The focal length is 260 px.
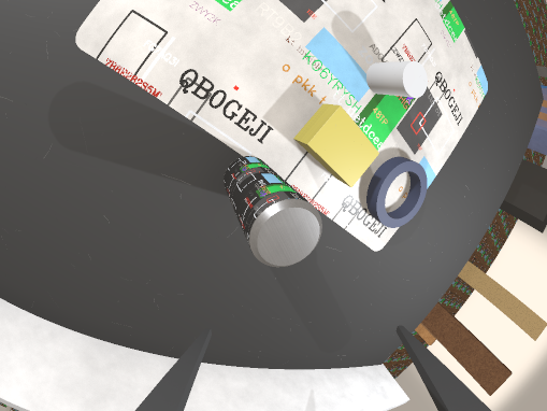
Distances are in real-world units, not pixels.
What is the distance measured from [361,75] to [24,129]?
0.397 m

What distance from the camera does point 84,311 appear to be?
0.280 meters

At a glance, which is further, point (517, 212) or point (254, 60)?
point (517, 212)

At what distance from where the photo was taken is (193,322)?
0.346m

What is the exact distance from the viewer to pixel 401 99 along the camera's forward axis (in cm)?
30.5

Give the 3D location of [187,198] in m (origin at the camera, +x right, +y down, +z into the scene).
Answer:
(-0.095, -0.008, 0.274)

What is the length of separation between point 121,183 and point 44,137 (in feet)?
0.358

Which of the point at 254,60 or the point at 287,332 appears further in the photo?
the point at 287,332

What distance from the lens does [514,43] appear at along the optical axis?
1.077 feet

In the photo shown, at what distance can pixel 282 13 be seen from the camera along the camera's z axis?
221 millimetres

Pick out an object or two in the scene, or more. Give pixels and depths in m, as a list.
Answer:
- can [271,213]: 0.159 m
- block [337,143]: 0.261 m
- cylinder [398,79]: 0.229 m

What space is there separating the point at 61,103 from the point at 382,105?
1.237ft

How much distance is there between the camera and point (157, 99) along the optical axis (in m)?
0.223

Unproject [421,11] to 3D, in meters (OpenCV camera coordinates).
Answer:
(0.208, -0.288, 0.255)

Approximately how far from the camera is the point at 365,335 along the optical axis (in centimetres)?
52.3

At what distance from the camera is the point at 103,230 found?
25.4 cm

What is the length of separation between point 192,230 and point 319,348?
1.251 ft

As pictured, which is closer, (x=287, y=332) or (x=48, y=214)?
(x=48, y=214)
